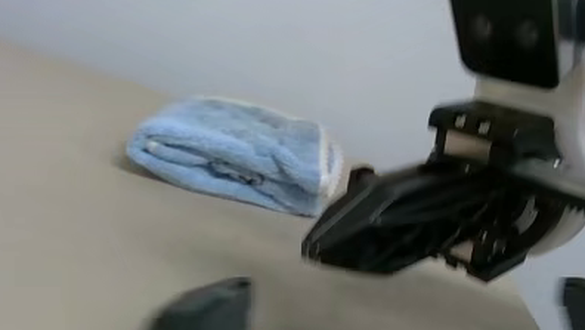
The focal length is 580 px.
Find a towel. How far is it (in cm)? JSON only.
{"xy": [262, 157], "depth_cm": 42.0}
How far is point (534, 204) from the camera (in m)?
0.215
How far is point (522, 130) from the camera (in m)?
0.200
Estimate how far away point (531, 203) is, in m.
0.213
